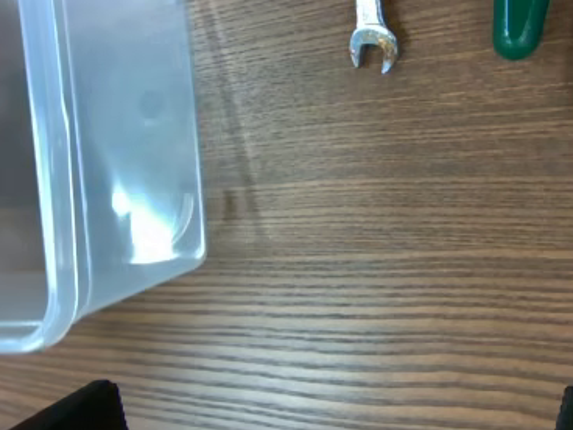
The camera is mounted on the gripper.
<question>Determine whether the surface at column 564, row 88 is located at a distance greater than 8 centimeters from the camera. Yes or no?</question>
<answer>Yes</answer>
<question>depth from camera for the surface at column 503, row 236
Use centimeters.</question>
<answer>19.2 centimeters</answer>
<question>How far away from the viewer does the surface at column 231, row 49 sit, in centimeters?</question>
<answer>23.7 centimeters</answer>
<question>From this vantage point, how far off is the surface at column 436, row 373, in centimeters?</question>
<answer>21.9 centimeters</answer>
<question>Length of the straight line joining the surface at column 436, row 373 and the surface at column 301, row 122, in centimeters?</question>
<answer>12.7 centimeters</answer>
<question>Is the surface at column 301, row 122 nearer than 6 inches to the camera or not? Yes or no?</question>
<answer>No</answer>
